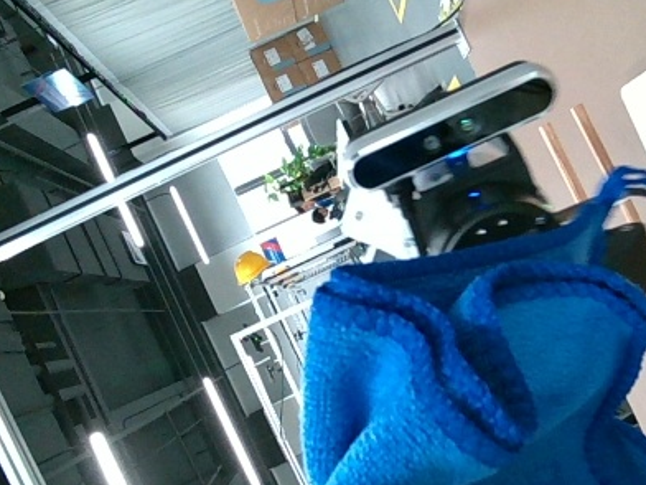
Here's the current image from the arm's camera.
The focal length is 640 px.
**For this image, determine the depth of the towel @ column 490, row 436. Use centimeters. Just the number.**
12.3

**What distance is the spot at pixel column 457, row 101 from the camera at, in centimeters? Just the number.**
29.0

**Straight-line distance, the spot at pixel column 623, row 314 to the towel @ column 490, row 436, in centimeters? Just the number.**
5.3

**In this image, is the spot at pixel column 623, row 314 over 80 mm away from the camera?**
Yep

